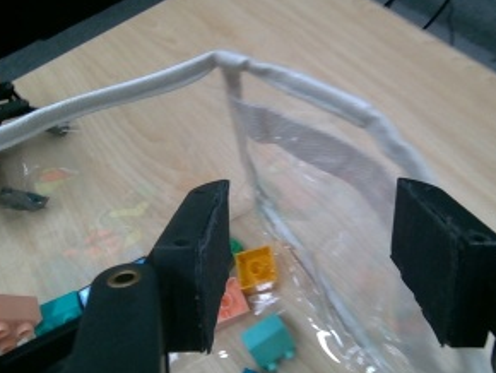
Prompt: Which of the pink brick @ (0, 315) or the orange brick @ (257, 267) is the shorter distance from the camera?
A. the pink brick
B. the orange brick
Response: A. the pink brick

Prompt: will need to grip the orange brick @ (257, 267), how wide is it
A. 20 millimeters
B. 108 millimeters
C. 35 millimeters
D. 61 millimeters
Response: C. 35 millimeters

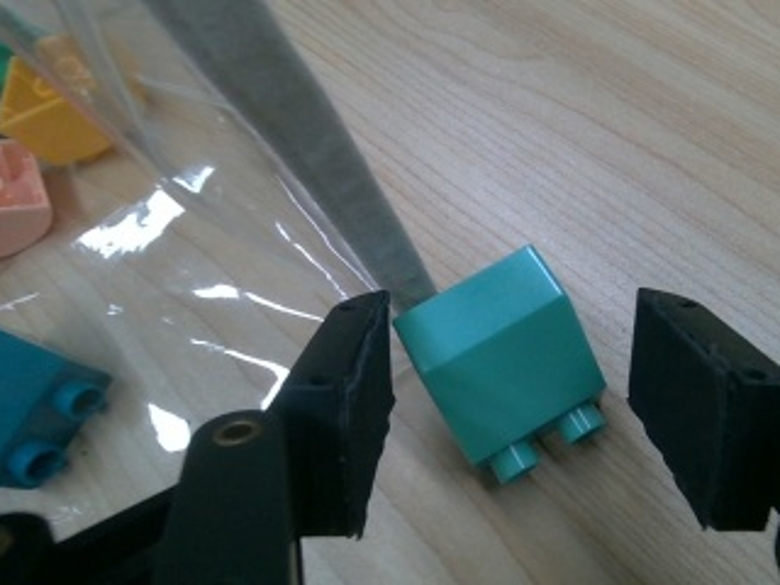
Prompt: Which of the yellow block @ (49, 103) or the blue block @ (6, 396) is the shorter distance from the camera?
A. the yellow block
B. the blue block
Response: B. the blue block

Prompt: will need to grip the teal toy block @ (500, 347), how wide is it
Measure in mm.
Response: 31 millimeters

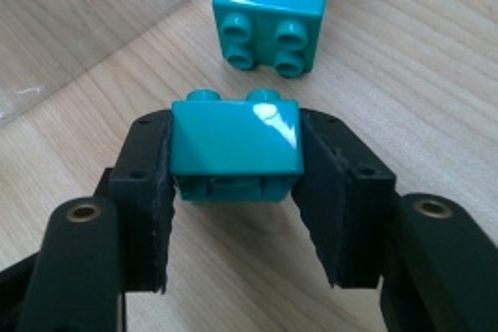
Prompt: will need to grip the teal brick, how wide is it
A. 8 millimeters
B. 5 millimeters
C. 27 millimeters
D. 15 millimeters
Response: C. 27 millimeters

